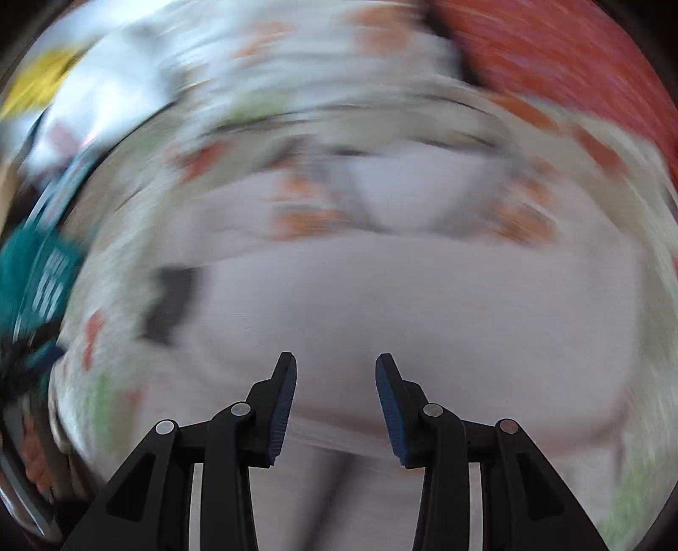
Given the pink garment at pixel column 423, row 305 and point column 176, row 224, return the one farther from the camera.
Point column 176, row 224 is further.

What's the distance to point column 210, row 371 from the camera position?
Point column 210, row 371 sits about 18.9 centimetres away.

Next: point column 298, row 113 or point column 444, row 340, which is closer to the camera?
Closer: point column 444, row 340

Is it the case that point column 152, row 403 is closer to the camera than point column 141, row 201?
Yes

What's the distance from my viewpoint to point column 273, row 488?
Roughly 13.6 centimetres from the viewpoint.

